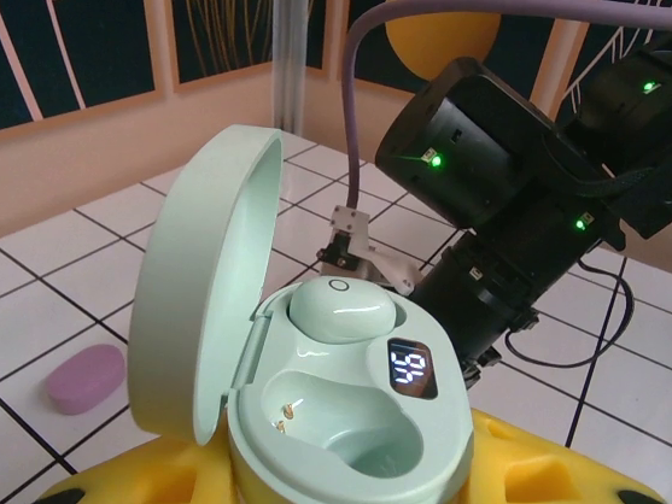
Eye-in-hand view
[request] Now determine: point [449, 47] or the open case seen at [314, 384], which is farther from the camera? Format: JSON
[reply] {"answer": "point [449, 47]"}
[request] What's the straight distance from point [17, 129] over to the open case seen at [314, 384], in cm? Format: JSON
[reply] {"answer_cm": 58.3}
[request] what is distance of point [582, 485] to the camera
I need it in cm. Format: JSON
[reply] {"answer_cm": 6.3}
[request] What's the range from the camera to point [599, 293], in cm? Format: JSON
[reply] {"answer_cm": 55.1}
